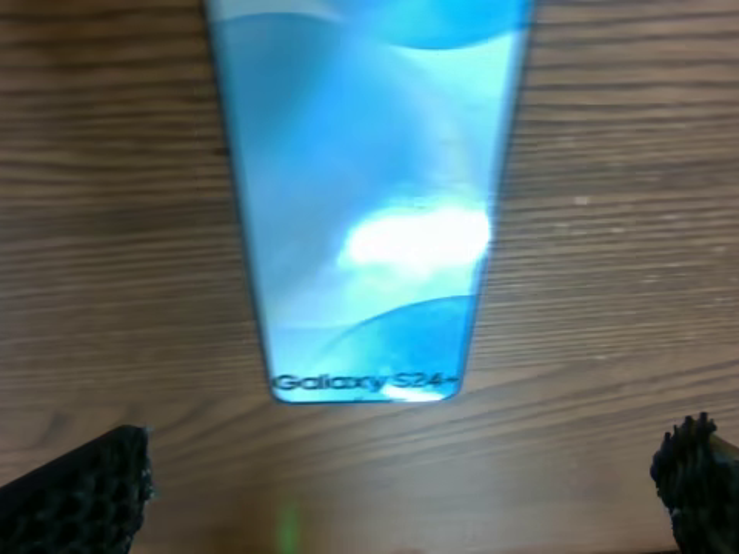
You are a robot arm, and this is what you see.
<question>Answer this for the image: the spot at pixel (240, 522) closer to the camera than the spot at pixel (62, 200)? Return a boolean.</question>
<answer>False</answer>
<question>Distance of the spot at pixel (122, 496) from the lens?</question>
<answer>3.3 inches</answer>
<question>please estimate depth for the phone at pixel (365, 200)</question>
<answer>5.7 inches</answer>
<question>What is the true 3D distance from the phone at pixel (365, 200) to the spot at pixel (62, 200)?</question>
<answer>3.6 inches</answer>
<question>the spot at pixel (556, 314) vs the spot at pixel (655, 503), which is further away</question>
<answer>The spot at pixel (655, 503)</answer>
<question>Distance of the spot at pixel (208, 162) from the lens?</question>
<answer>5.7 inches</answer>
<question>Work out how far the spot at pixel (551, 86) is from the camera's viewpoint.</question>
<answer>5.3 inches</answer>
